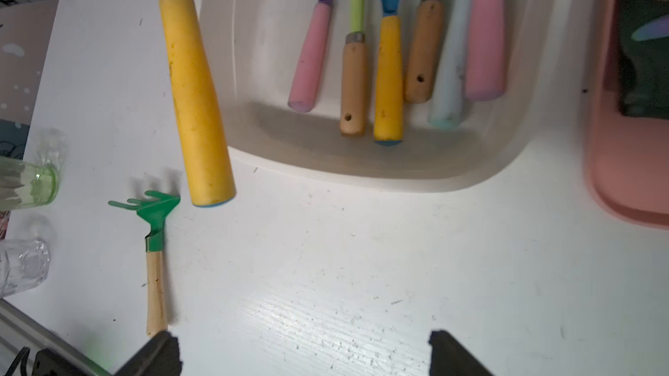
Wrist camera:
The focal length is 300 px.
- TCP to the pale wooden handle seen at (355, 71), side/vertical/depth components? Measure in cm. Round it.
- 5cm to the right, 5cm up, 22cm forward
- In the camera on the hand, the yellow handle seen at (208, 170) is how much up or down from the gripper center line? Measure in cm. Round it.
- 3cm up
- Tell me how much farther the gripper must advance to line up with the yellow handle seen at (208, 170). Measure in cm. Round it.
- about 7cm
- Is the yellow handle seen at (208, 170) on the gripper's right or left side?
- left
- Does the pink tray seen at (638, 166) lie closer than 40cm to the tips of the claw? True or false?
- true
